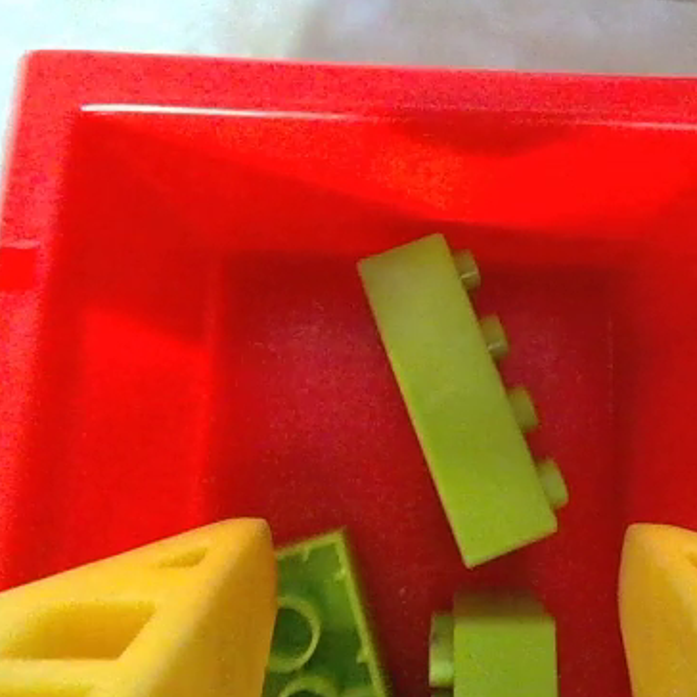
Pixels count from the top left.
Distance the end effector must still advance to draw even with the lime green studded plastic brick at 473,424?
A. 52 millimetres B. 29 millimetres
A
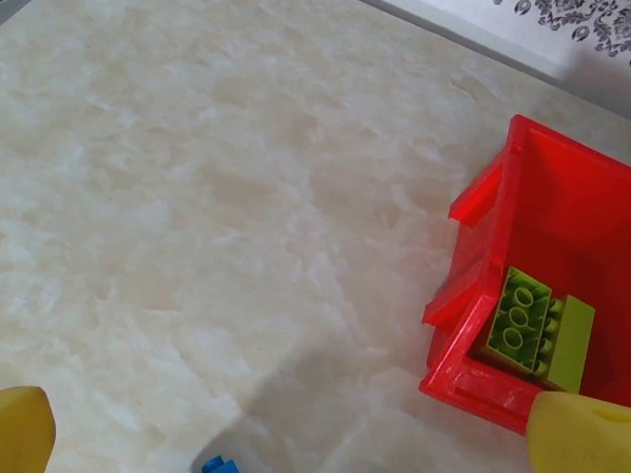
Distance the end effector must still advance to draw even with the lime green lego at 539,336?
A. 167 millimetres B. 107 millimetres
A
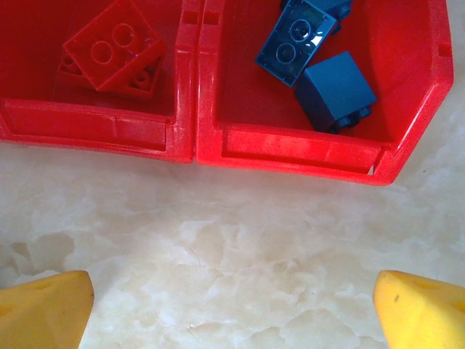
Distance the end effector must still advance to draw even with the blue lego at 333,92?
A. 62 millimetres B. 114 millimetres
B
